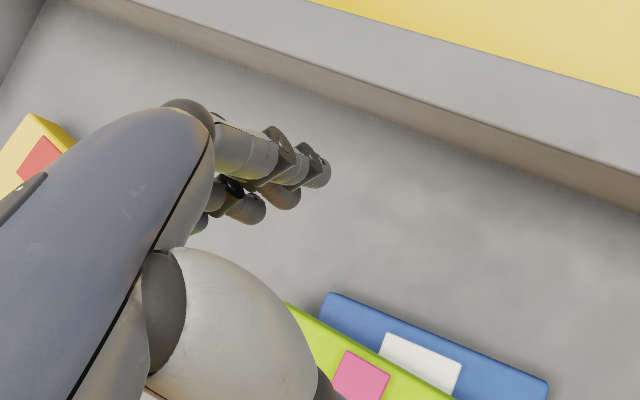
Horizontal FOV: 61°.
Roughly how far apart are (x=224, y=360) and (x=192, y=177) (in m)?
0.041

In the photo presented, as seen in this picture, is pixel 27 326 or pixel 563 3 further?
pixel 563 3

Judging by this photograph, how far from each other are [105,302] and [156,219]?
0.073 feet

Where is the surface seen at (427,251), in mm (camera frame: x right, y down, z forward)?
(64, 31, 323)

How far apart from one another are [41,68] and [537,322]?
1.454 feet

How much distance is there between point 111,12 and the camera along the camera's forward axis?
429mm

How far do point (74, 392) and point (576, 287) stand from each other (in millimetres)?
278

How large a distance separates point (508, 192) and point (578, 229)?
0.042m

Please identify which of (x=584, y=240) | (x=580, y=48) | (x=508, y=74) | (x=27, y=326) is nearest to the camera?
(x=27, y=326)

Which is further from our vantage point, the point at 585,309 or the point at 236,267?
the point at 585,309

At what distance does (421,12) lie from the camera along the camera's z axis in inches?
14.59

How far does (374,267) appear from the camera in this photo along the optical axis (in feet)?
1.090

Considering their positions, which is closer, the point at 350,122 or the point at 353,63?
the point at 353,63

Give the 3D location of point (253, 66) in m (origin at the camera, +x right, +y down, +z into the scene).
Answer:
(-0.046, -0.093, 0.377)

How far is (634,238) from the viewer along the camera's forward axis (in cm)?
28.7

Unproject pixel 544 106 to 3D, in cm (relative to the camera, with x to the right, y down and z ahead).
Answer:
(9.8, -4.1, 23.5)

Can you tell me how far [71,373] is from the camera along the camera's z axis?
0.075 meters

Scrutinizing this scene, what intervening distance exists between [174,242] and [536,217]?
250 mm

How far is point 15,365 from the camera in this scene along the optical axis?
71 mm

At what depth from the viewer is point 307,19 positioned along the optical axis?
11.30 inches

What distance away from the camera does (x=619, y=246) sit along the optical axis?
288 mm

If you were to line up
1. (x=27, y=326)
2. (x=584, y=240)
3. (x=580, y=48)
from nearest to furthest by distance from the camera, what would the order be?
(x=27, y=326) → (x=584, y=240) → (x=580, y=48)

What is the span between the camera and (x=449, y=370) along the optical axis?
0.287 m
